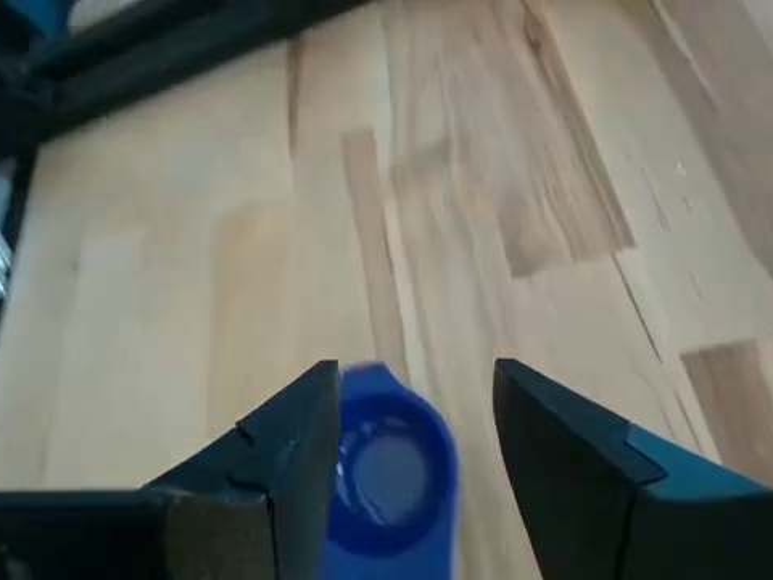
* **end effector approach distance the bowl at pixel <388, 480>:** 0.048m
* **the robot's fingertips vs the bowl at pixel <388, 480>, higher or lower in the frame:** higher
